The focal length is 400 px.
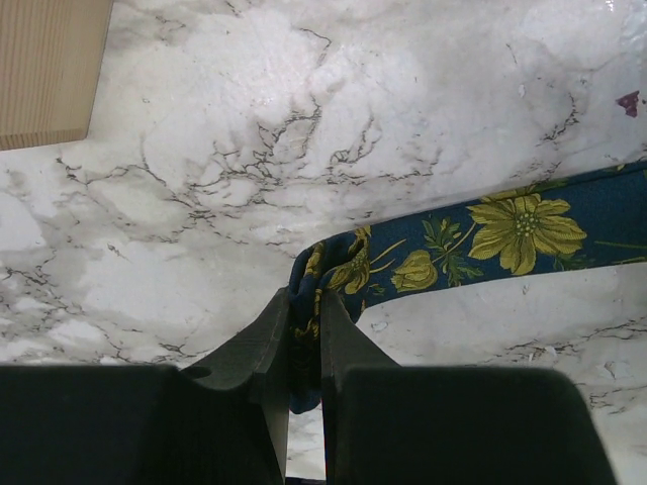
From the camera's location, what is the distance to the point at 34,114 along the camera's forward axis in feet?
0.55

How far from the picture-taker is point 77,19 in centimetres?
16.4

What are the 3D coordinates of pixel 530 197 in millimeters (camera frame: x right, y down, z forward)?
(82, -20, 159)

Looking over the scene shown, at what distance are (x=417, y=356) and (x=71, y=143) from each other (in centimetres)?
21.4

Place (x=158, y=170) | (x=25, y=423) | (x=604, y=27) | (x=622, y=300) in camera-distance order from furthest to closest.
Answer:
(x=158, y=170), (x=622, y=300), (x=604, y=27), (x=25, y=423)

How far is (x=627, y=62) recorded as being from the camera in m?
0.14

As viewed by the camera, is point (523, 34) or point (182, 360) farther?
point (182, 360)

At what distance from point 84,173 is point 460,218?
0.20m

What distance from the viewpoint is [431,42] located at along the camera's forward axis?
0.15m

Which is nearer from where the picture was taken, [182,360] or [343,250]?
[343,250]

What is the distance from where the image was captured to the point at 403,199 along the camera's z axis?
17.9cm

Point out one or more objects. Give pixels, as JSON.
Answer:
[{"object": "navy tie", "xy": [516, 226]}]

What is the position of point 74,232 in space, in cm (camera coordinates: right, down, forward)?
(-14.6, -0.8, 22.8)

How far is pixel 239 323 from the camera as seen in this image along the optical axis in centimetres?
22.5

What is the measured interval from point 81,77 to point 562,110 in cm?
20.8

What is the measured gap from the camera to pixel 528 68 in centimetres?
15.1

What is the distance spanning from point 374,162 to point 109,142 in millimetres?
136

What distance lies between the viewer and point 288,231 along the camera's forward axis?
19.8 centimetres
